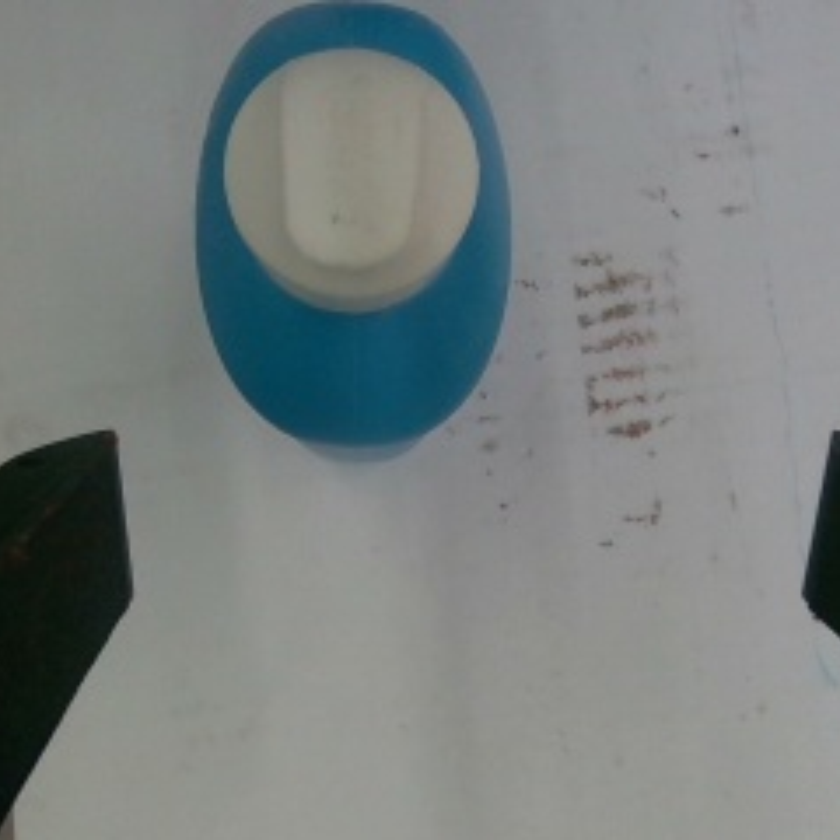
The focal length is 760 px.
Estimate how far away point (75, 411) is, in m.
0.280
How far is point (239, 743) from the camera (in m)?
0.276
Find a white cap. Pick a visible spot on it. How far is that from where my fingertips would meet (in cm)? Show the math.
Where the fingertips would meet: pixel (454, 463), depth ≈ 11.2 cm
White cap: pixel (351, 148), depth ≈ 9.0 cm
Ahead = object depth − fingertip depth = 9.0 − 11.2 = -2.2 cm
Right of the fingertips ≈ -1.4 cm
Down from the fingertips ≈ -3.9 cm
Distance = √(ahead² + right² + down²) = √((-2.2)² + (-1.4)² + (-3.9)²) = 4.7 cm
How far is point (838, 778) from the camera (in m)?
0.285
